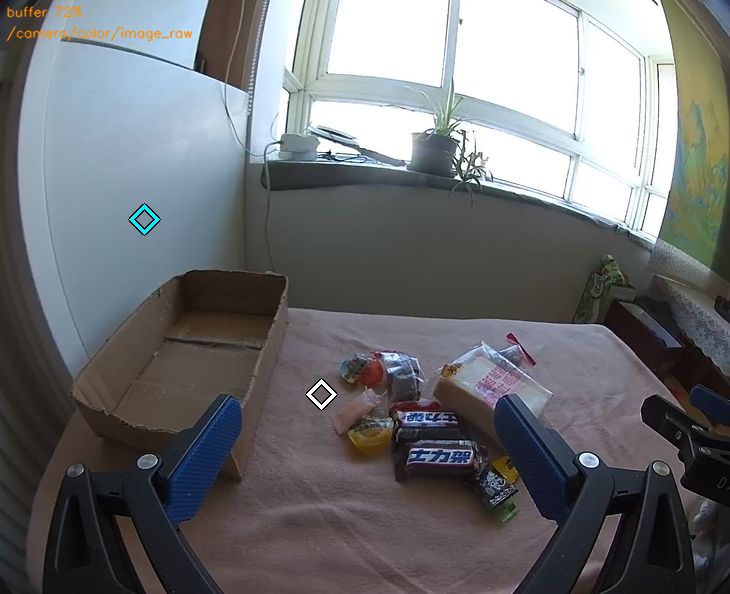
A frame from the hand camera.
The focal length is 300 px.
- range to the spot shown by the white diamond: 11.4 inches
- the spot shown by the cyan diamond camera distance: 13.2 inches
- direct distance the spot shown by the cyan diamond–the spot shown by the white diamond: 13.6 inches
